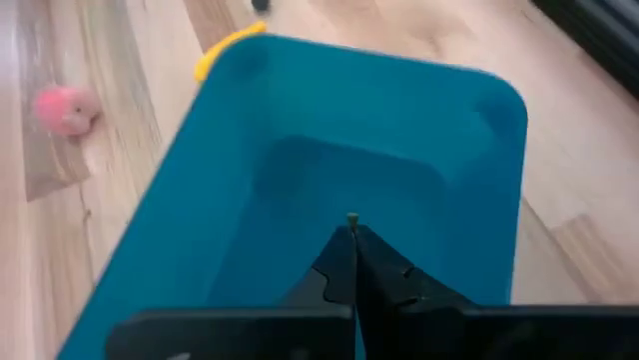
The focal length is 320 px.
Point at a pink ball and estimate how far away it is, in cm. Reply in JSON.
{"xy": [65, 105], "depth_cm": 19.7}
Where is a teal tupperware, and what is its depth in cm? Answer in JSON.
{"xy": [329, 131], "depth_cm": 18.3}
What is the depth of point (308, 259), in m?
0.169
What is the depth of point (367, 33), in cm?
22.8
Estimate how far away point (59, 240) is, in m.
0.183
